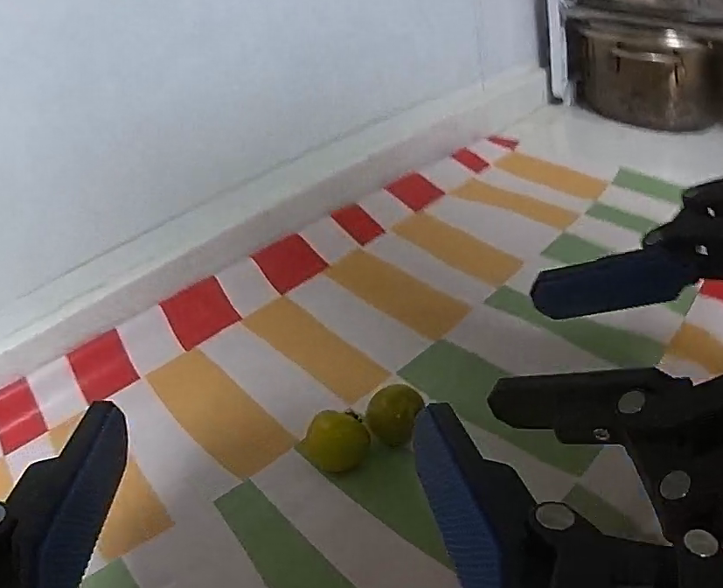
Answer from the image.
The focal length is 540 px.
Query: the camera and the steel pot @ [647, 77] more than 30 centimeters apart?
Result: yep
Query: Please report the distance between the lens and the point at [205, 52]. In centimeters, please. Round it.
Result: Roughly 32 centimeters from the viewpoint.
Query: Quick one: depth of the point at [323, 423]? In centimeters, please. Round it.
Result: Maybe 24 centimeters.
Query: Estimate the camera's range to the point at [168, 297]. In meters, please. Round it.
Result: That's 0.34 meters.
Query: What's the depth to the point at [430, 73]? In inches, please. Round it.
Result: Depth: 19 inches.
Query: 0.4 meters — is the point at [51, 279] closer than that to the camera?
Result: yep
